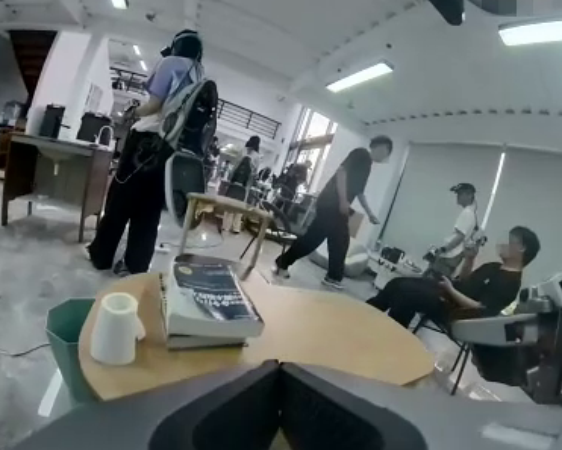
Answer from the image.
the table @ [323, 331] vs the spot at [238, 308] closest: the spot at [238, 308]
